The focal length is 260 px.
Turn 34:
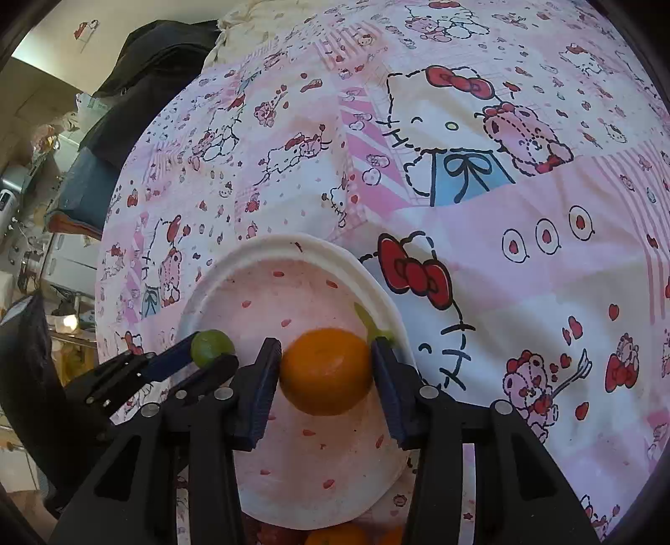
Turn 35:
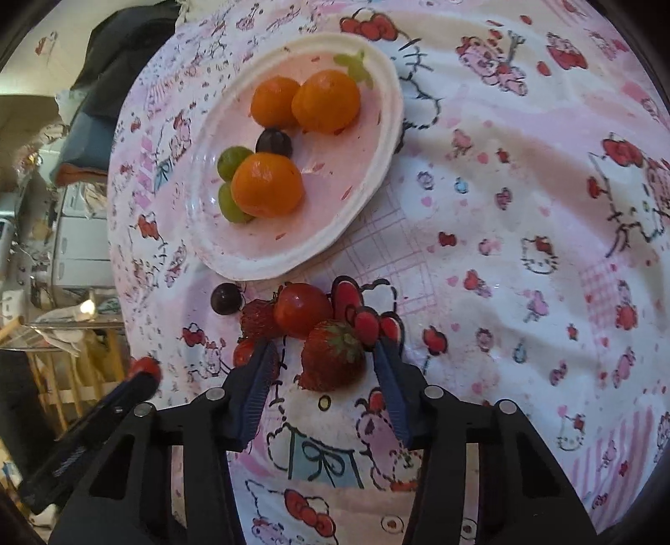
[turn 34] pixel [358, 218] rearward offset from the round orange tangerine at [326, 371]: 4.4 cm.
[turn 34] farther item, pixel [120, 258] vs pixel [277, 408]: Pixel [120, 258].
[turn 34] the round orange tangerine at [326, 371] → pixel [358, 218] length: 8.4 cm.
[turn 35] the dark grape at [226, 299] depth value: 18.1 cm.
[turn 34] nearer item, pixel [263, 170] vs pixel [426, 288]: Pixel [426, 288].
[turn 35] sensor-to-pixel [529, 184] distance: 8.0 cm.
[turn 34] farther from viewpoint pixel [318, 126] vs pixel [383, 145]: Pixel [318, 126].
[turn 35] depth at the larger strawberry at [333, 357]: 11.4 cm.
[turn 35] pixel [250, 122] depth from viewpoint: 19.5 cm.
